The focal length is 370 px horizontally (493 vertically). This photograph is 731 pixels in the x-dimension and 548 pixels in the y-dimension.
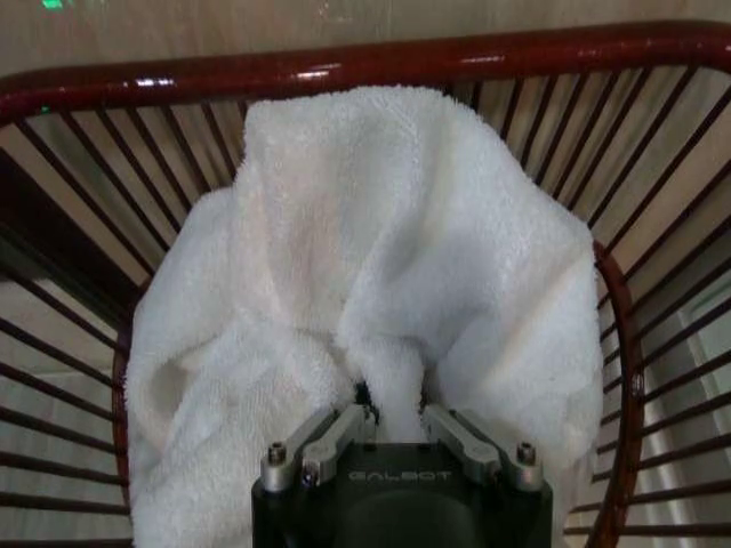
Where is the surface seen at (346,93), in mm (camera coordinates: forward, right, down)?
(178, -10, -67)

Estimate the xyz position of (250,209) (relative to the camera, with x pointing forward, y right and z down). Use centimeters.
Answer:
(18.2, -5.8, -2.5)

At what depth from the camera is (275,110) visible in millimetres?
179

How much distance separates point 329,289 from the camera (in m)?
0.192

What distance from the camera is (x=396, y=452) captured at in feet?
0.462

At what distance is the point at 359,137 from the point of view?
0.554 ft

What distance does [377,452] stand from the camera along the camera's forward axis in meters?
0.140

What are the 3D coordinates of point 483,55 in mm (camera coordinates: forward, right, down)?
(169, 53, -77)

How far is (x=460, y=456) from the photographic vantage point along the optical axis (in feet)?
0.454

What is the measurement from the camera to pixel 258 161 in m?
0.180

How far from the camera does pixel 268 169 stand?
176 millimetres

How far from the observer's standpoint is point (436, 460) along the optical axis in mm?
139
